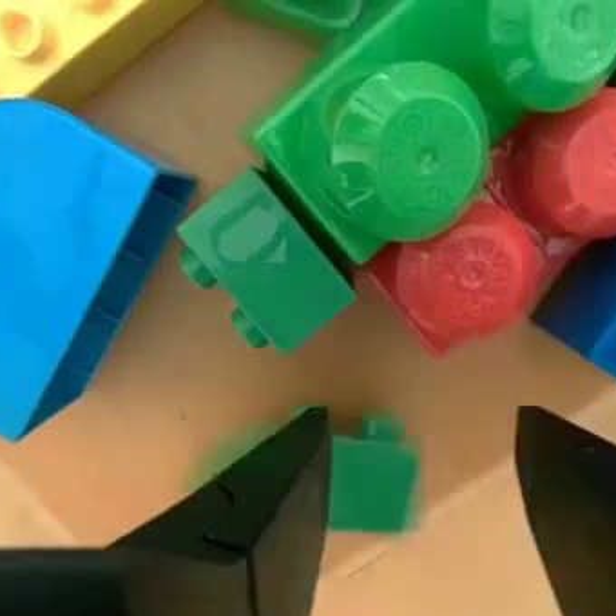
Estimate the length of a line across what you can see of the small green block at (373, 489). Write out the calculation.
Physical span ≈ 2.7 cm
Opposite edges: (372, 531), (377, 415)
Span in pixels = √((377 − 372)² + (531 − 415)²) = 116 px
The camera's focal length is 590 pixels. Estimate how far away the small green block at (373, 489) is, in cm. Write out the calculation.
Distance = focal length × physical span ÷ span in pixels = 590 × 2.7 ÷ 116 = 13.7 cm
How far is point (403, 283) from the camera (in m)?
0.106
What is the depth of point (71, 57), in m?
0.113
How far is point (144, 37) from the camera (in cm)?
12.4
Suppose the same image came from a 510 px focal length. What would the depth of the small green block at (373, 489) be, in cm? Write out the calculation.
Distance = focal length × physical span ÷ span in pixels = 510 × 2.7 ÷ 116 = 11.9 cm
